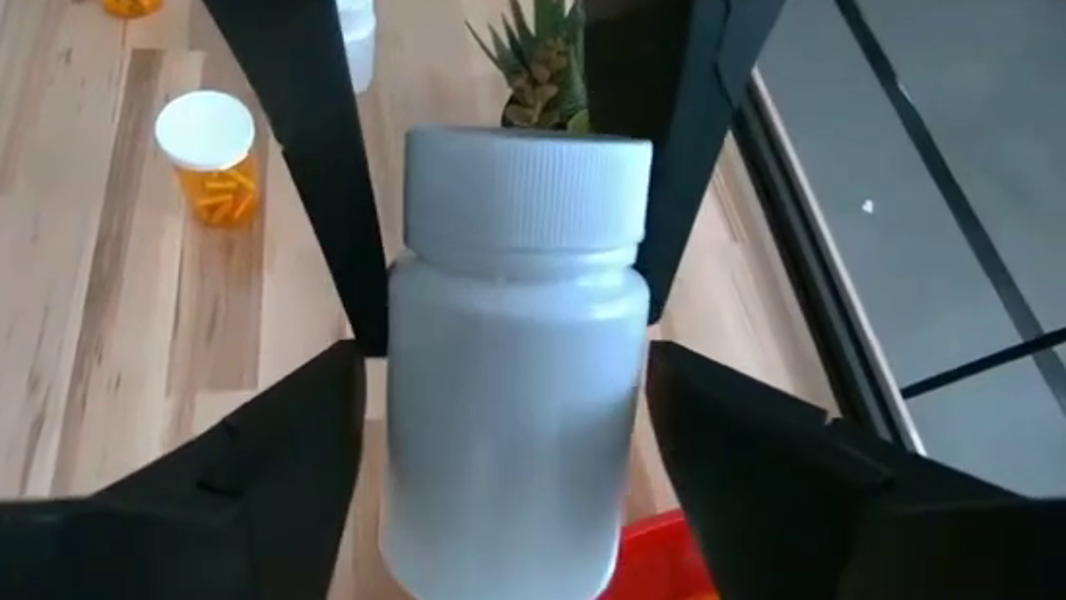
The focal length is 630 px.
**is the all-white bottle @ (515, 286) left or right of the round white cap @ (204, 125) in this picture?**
right

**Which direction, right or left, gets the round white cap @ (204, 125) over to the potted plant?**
right

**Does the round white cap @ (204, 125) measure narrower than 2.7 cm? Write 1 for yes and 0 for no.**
0

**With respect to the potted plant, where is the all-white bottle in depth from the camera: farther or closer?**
closer

